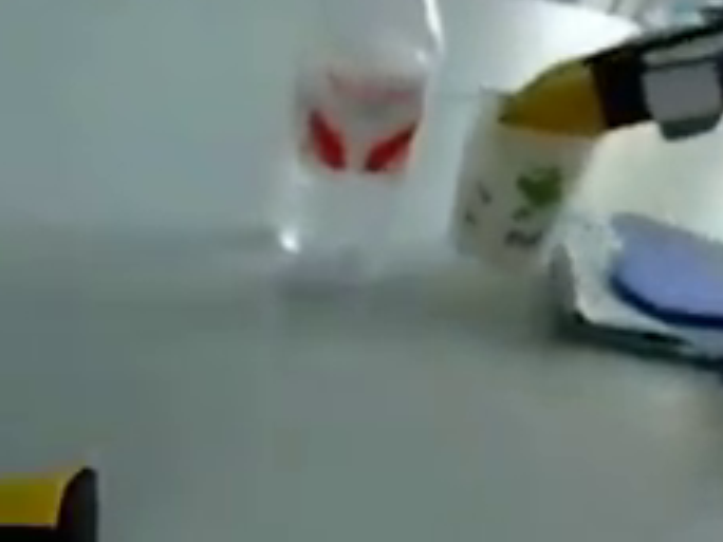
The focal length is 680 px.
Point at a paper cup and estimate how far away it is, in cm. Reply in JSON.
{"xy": [518, 175], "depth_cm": 30.3}
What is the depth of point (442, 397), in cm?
27.3
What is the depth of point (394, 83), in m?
0.273
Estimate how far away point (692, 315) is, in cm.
36.0
